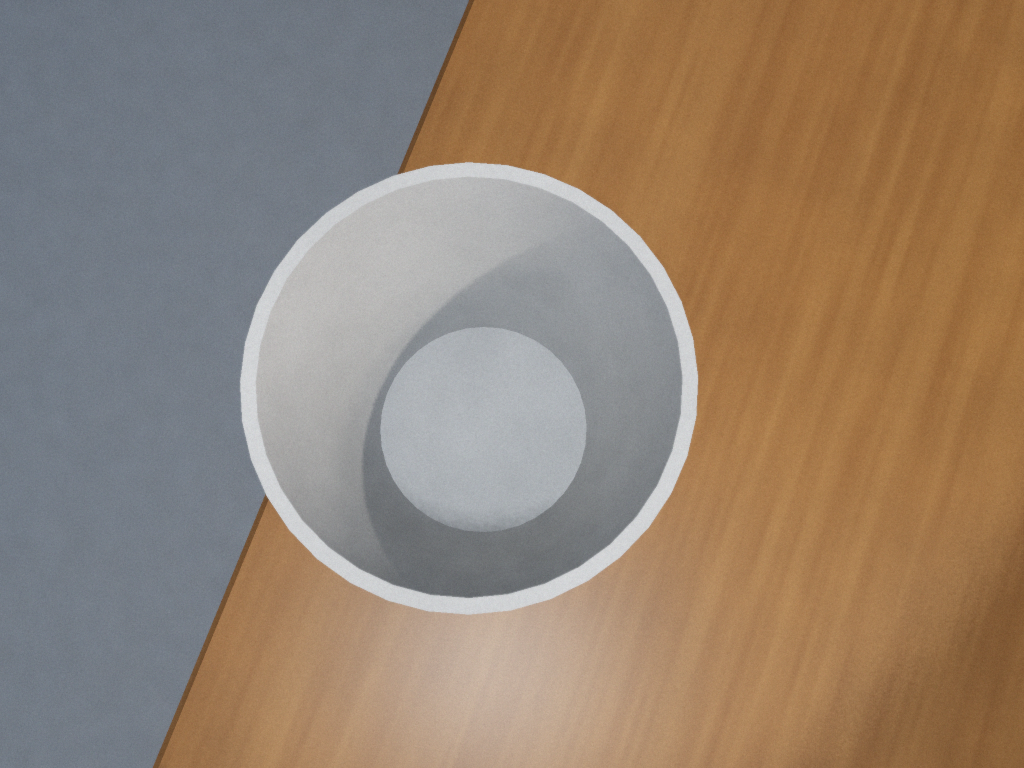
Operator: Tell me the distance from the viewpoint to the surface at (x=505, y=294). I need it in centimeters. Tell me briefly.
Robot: 24.8 centimeters or so.
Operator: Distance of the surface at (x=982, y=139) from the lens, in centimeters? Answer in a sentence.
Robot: It's 28.3 centimeters away.
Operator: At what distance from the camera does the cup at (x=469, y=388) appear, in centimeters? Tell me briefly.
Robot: Around 26.8 centimeters.
